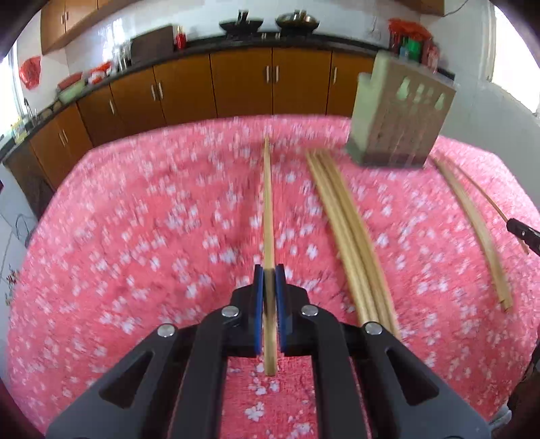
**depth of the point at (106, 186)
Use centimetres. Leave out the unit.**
22.1

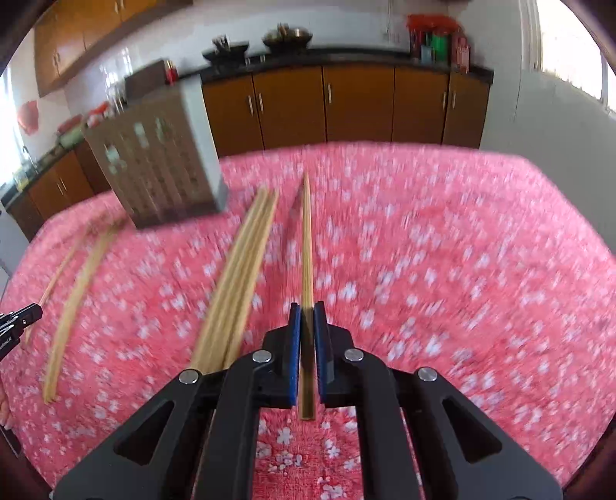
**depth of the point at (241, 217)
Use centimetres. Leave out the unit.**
24.2

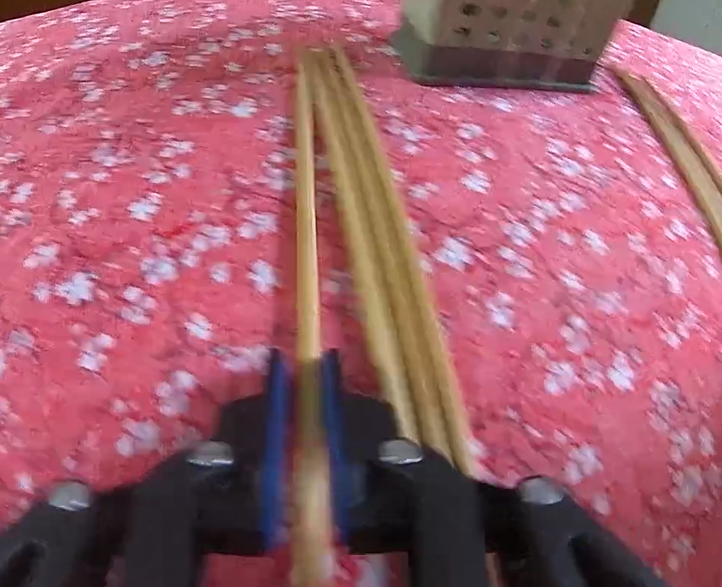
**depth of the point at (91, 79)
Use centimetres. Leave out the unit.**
19.6

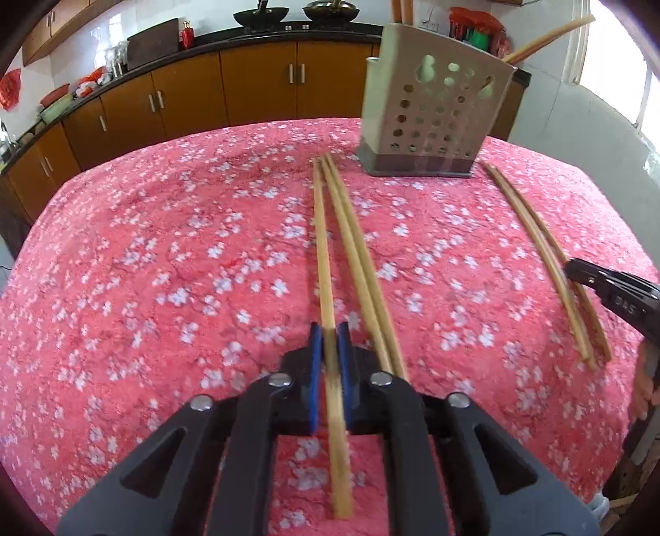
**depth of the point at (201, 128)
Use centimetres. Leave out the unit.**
111.8

